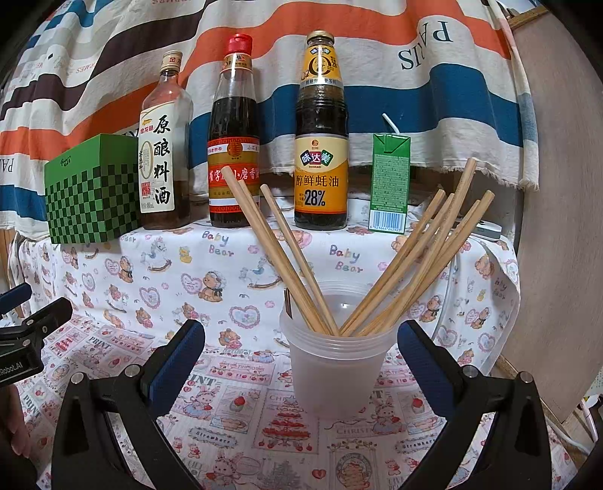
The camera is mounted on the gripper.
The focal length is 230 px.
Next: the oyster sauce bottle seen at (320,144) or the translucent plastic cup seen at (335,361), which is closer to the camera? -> the translucent plastic cup
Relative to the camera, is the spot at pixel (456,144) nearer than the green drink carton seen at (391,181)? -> yes
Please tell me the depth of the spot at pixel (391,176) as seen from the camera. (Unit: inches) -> 8.6 inches
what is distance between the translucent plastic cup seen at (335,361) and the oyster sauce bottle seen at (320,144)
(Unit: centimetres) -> 19.3 centimetres
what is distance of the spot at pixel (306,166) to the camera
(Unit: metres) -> 0.222 metres
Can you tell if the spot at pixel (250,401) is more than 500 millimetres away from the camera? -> no
